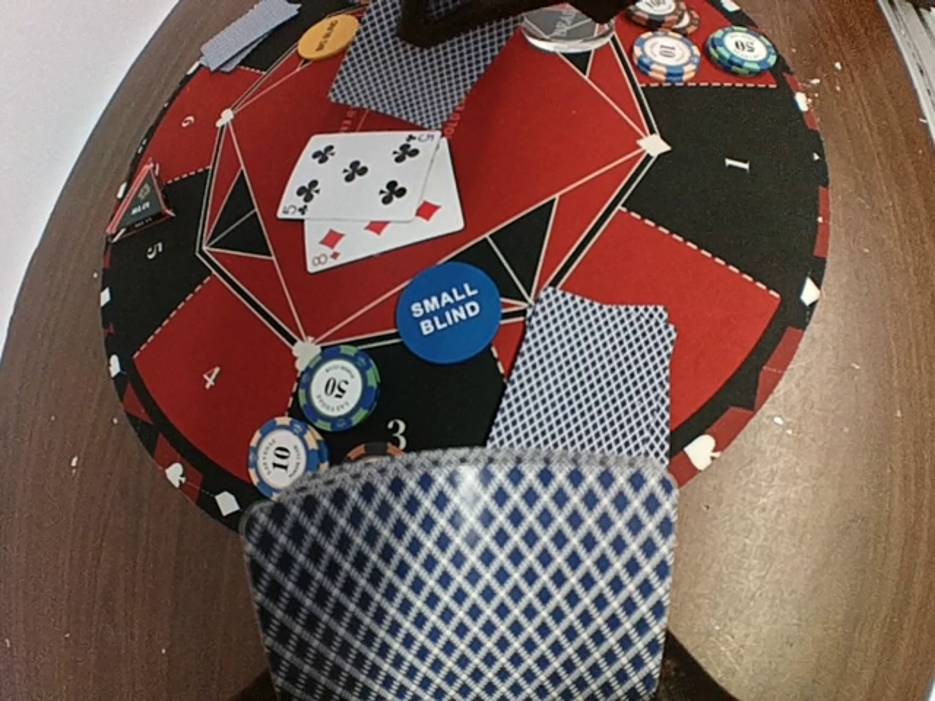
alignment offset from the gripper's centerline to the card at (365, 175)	65 mm to the left; 78 mm up
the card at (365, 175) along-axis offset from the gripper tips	205 mm
